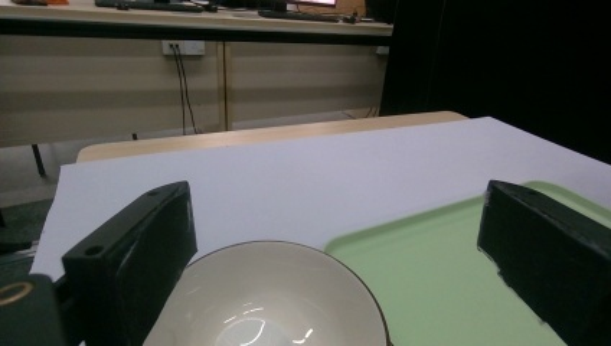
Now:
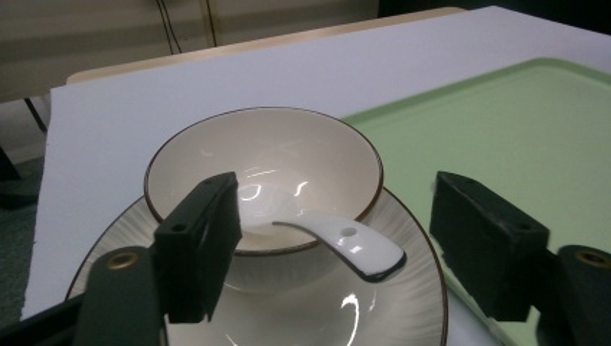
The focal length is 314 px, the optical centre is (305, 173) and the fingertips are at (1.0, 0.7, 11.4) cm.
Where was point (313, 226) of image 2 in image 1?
out of view
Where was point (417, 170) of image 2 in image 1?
[418, 305]
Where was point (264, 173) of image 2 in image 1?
[266, 311]
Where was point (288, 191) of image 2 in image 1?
[290, 335]
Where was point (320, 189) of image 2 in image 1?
[325, 337]
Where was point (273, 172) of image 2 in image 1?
[275, 310]
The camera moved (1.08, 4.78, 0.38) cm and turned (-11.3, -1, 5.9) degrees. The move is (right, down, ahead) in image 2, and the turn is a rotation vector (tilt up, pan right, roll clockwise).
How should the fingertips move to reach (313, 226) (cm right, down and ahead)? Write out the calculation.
Same point in image 1: out of view, so can't triangulate
Depth ≈ 12.0 cm
Right of the camera = (x − centre x) × depth / focal length = (313 − 305) × 12.0 / 314 = 0.3 cm
Down from the camera = (y − centre y) × depth / focal length = (226 − 173) × 12.0 / 314 = 2.0 cm
From the fingertips = (right, down, depth) − fingertips = (0.3, 2.0, 12.0) − (1.0, 0.7, 11.4) = (-0.7, 1.3, 0.6) cm
Between the fingers? maybe
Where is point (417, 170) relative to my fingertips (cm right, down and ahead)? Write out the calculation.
Same point in image 1: (418, 305)
Lens distortion: small
Without the rotation = (418, 305) rotated by (11.3, 1, -5.9) degrees = (427, 226)
Shift in y = 226 − 170 = 56 px
Pixels from centre = 226 − 173 = 53 px
Depth = (focal length × move down − pixels from centre × move ahead) / shift = (314 × 4.78 − 53 × 0.38) / 56 = (1500.92 − 20.14) / 56 = 1480.78 / 56 = 26.4 cm
Right of the camera = (x − centre x) × depth / focal length = (417 − 305) × 26.4 / 314 = 9.4 cm
Down from the camera = (y − centre y) × depth / focal length = (170 − 173) × 26.4 / 314 = -0.3 cm
From the fingertips = (right, down, depth) − fingertips = (9.4, -0.3, 26.4) − (1.0, 0.7, 11.4) = (8.4, -1.0, 15.0) cm
Between the fingers? no
